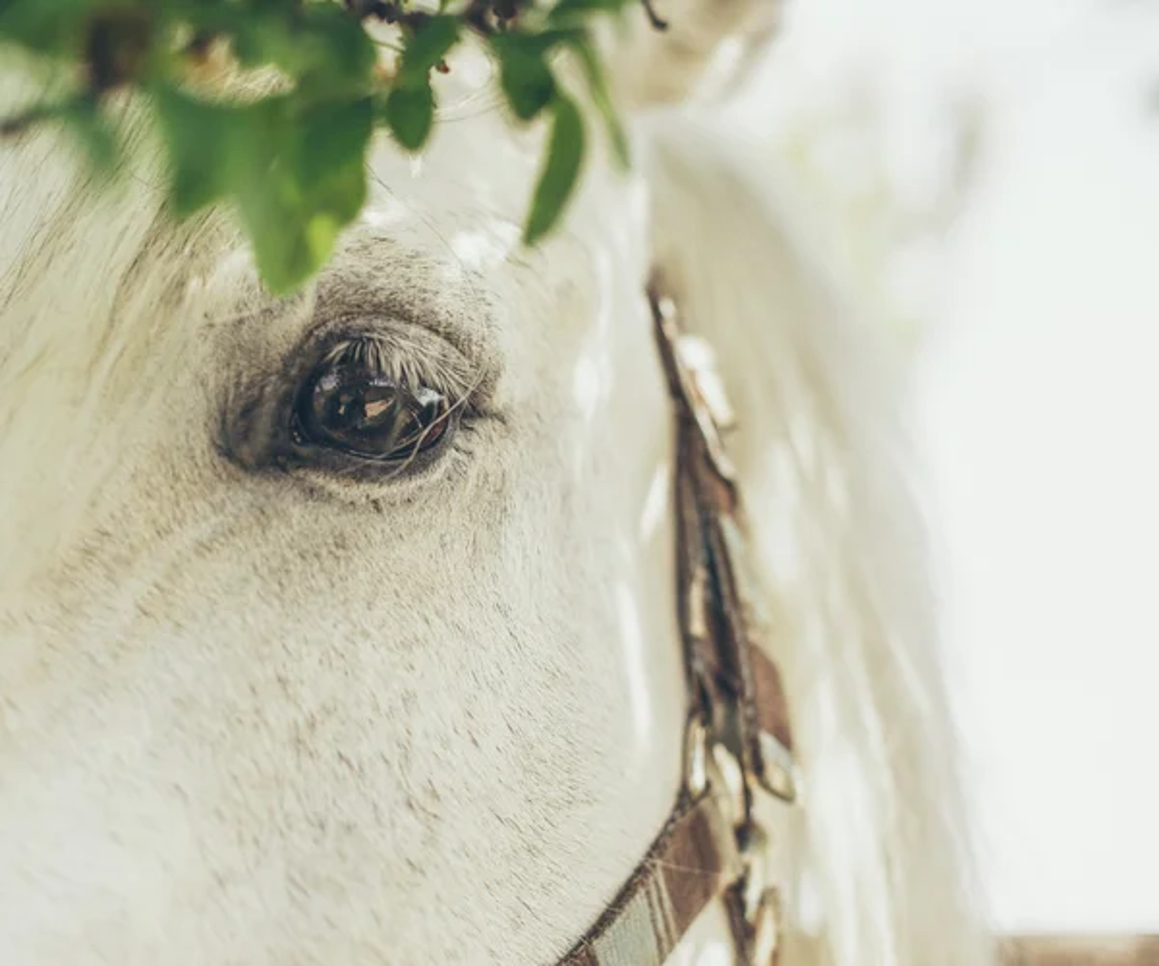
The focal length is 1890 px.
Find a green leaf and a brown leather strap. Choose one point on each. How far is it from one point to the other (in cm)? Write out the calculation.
Green leaf: pixel (292, 196), depth ≈ 42.5 cm
Brown leather strap: pixel (719, 584), depth ≈ 63.0 cm
Difference in the image plane ≈ 14.8 cm
Depth difference = 63.0 - 42.5 = 20.5 cm
Total distance = √(difference in the image plane² + depth difference²) = √(14.8² + 20.5²) = 25.3 cm
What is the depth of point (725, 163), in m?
0.738
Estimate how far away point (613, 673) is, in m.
0.580
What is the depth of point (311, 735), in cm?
52.3
